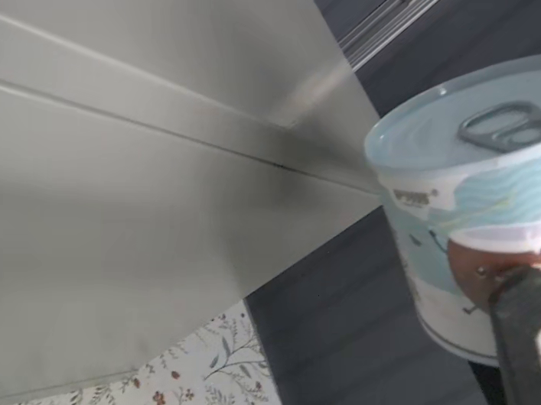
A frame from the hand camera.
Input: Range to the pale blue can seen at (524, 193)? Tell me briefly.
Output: The camera is separated from the pale blue can seen at (524, 193) by 13.3 cm.
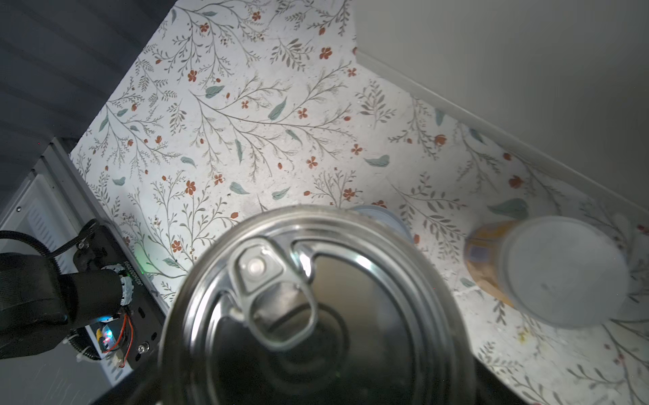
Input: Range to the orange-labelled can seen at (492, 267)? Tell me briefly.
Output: The camera is separated from the orange-labelled can seen at (492, 267) by 16.4 cm.
